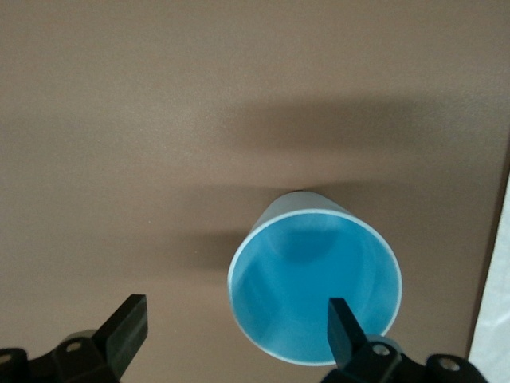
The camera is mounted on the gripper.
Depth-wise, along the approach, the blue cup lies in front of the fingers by 2.2 inches.
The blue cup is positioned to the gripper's right.
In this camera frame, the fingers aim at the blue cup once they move up.
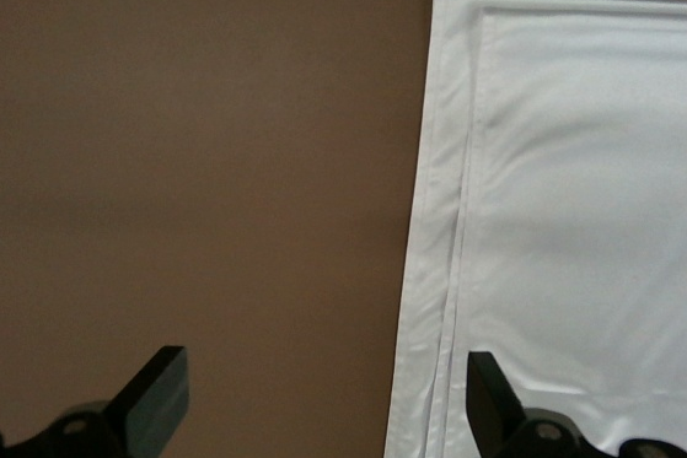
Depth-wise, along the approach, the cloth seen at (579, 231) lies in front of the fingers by 10.7 inches.
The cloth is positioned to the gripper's right.
